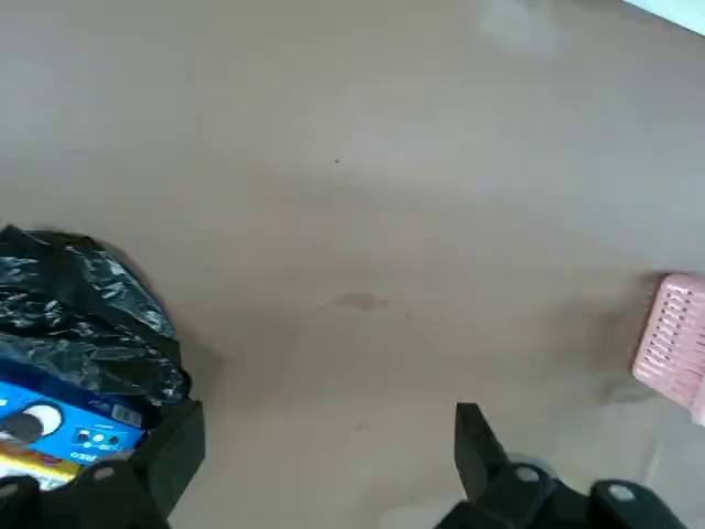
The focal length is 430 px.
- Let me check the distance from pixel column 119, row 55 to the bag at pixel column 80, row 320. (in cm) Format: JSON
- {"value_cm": 26.3}
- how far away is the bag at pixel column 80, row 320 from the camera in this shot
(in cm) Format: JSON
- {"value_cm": 39.4}
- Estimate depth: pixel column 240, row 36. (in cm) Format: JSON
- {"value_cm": 45.8}
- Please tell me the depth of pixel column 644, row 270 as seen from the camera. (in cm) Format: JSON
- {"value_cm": 81.9}
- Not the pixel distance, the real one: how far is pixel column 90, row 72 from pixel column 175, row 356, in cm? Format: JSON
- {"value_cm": 30.1}
